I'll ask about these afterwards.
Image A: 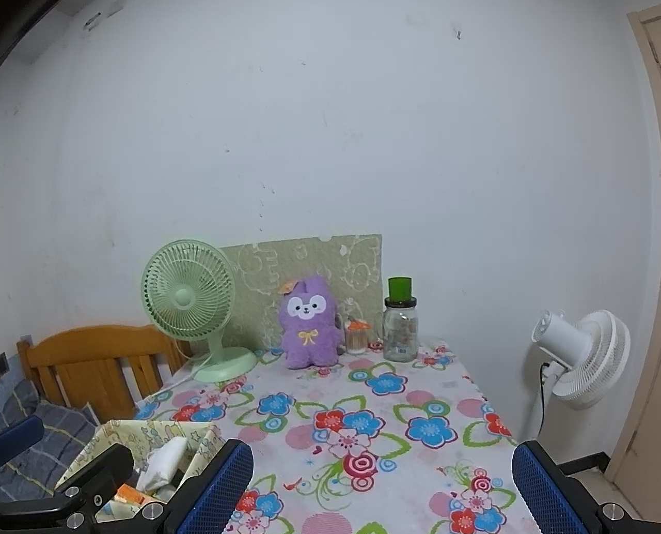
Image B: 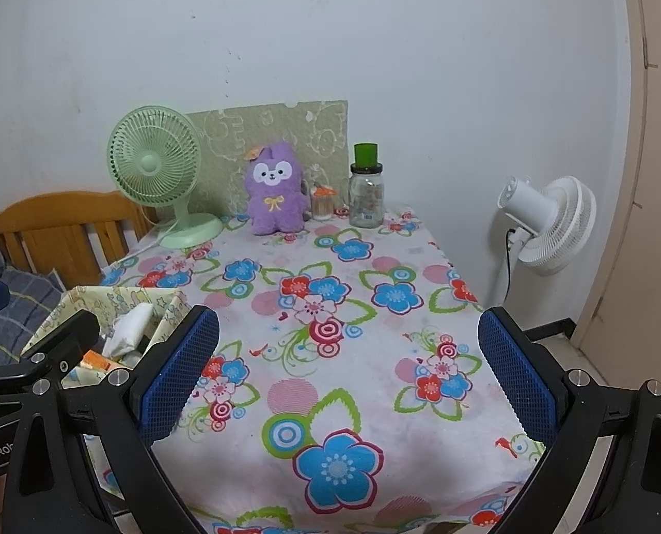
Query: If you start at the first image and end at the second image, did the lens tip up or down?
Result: down
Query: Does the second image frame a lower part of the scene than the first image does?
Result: yes
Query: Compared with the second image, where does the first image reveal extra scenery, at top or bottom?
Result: top
